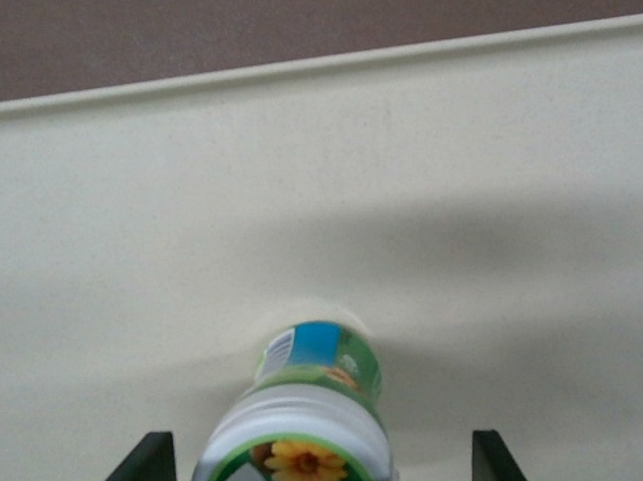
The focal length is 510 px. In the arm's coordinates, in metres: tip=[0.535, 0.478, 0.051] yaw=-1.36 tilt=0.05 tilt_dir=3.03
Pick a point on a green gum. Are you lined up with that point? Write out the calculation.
Green gum: at (305, 471)
Spot straight below the gripper: (326, 434)
Gap right in the picture ≈ -0.003 m
Gap up in the picture ≈ 0.006 m (measured in the arm's xy plane; from this camera angle, the point appears below the landing spot)
Picture right, in the arm's axes = (cos(yaw), sin(yaw)) = (cos(-1.36), sin(-1.36)) = (0.209, -0.978)
Picture up, in the arm's axes = (-sin(yaw), cos(yaw)) = (0.978, 0.209)
Move = gap right * picture right + gap up * picture up = -0.003 * (0.209, -0.978) + 0.006 * (0.978, 0.209) = (0.005, 0.004) m
Goal = tip + move = (0.535, 0.478) + (0.005, 0.004) = (0.540, 0.482) m
Length of the move = sqrt(0.005^2 + 0.004^2) = 0.006 m
Lined up (within 0.02 m)? 0.006 < 0.02, so yes
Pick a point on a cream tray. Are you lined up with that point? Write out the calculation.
Cream tray: at (522, 144)
Spot straight below the gripper: (326, 434)
Gap right in the picture ≈ 0.074 m
Gap up in the picture ≈ 0.088 m
Picture right, in the arm's axes = (cos(yaw), sin(yaw)) = (cos(-1.36), sin(-1.36)) = (0.209, -0.978)
Picture up, in the arm's axes = (-sin(yaw), cos(yaw)) = (0.978, 0.209)
Move = gap right * picture right + gap up * picture up = 0.074 * (0.209, -0.978) + 0.088 * (0.978, 0.209) = (0.102, -0.054) m
Goal = tip + move = (0.535, 0.478) + (0.102, -0.054) = (0.637, 0.424) m
Length of the move = sqrt(0.102^2 + (-0.054)^2) = 0.115 m
Lined up (within 0.02 m)? 0.115 >= 0.02, so no
